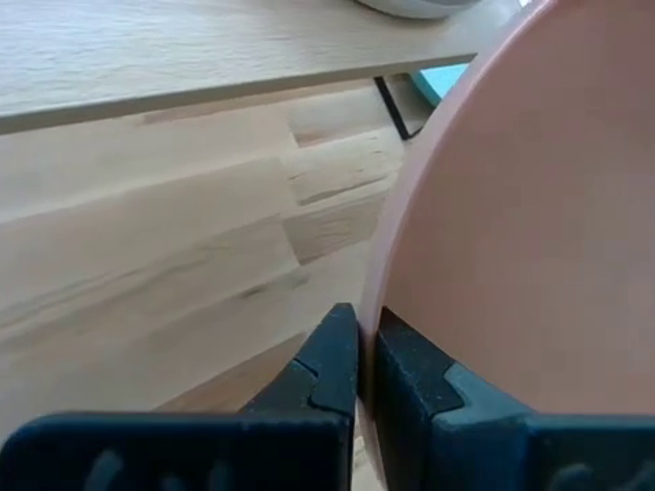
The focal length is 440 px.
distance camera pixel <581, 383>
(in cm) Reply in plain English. From the viewpoint of this photo, pixel <581, 383> is 14.3 centimeters away.
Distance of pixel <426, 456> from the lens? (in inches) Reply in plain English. The depth of pixel <426, 456> is 2.4 inches.
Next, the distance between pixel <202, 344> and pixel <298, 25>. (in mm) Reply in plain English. Pixel <298, 25> lies at a distance from pixel <202, 344> of about 199 millimeters.
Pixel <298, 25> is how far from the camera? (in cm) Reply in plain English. The range from the camera to pixel <298, 25> is 20.5 centimeters.
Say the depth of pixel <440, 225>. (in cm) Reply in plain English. The depth of pixel <440, 225> is 11.1 centimeters.
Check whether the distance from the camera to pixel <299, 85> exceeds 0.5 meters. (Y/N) N
